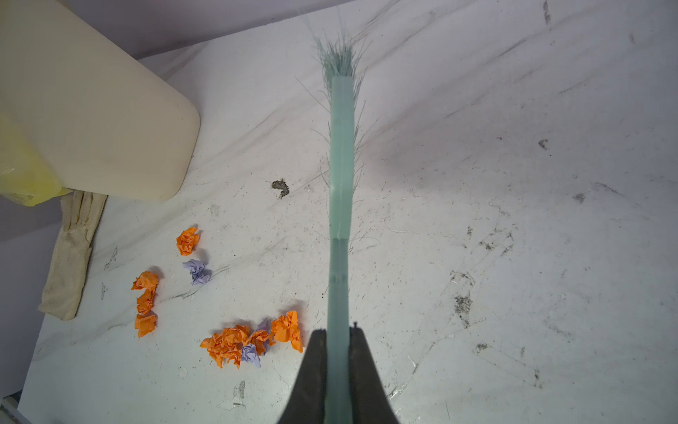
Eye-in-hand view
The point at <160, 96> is 3.0 inches above the table.
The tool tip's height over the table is 7.1 inches.
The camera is 10.9 inches above the table.
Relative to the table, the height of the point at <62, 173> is 5.6 inches.
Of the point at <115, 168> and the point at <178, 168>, the point at <178, 168> is lower.
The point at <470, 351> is 0.0 inches above the table.
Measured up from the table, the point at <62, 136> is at 6.2 inches.
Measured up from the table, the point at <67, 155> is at 5.8 inches.
